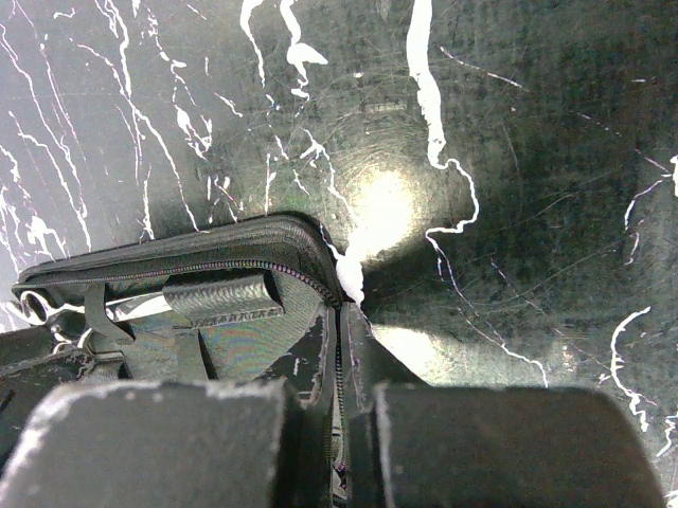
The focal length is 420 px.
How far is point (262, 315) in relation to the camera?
0.168 meters

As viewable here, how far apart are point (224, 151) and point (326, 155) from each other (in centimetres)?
4.3

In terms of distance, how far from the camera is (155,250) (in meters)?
0.185

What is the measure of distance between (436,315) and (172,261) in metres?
0.113

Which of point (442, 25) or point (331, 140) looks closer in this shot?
point (442, 25)

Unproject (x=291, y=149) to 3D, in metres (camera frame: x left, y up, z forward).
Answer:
(0.017, 0.037, 0.140)

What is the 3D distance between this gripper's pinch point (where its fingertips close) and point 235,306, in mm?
45

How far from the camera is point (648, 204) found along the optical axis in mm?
101

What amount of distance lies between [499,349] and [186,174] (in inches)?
5.22

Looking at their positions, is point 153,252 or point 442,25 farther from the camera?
point 153,252

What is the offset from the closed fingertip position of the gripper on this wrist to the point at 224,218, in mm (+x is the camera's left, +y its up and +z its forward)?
(45, 35, 15)

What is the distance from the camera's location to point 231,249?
16.2cm

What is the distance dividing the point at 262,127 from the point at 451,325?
92 millimetres

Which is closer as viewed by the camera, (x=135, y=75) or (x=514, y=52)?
(x=514, y=52)

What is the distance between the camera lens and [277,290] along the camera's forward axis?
160 millimetres

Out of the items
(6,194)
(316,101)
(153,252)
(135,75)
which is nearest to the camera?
(316,101)

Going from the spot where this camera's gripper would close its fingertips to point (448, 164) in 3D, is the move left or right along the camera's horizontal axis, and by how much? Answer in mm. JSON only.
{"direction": "right", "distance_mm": 32}

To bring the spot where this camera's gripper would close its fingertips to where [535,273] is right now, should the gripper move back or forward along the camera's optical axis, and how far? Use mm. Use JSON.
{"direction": "back", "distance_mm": 30}

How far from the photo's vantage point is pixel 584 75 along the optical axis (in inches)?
3.85

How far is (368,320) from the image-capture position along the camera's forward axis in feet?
0.495

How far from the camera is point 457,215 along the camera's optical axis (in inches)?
4.85

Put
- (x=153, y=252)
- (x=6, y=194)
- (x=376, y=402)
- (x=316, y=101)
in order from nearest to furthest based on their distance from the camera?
(x=376, y=402) → (x=316, y=101) → (x=153, y=252) → (x=6, y=194)

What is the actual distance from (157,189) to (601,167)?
0.527 ft

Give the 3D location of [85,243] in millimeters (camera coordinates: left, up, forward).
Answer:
(134, 8, 213)

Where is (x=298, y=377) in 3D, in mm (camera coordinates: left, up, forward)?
(9, -24, 82)

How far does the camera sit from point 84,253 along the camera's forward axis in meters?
0.216

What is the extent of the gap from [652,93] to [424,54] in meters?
0.055
